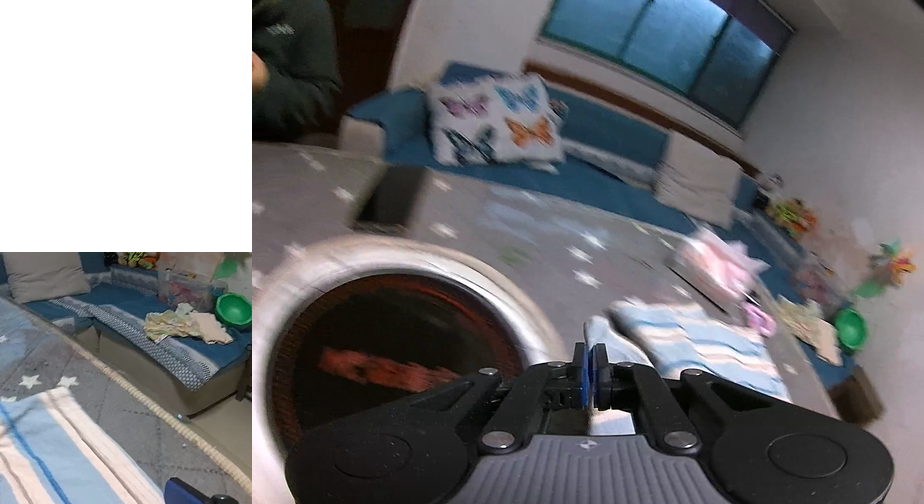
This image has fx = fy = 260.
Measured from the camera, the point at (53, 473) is 13.8 cm away.
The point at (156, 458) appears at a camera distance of 18.2 cm.
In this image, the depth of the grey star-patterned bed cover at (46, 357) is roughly 29.3 cm.
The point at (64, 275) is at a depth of 182.0 cm.
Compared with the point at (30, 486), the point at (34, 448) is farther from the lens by 2.3 cm.
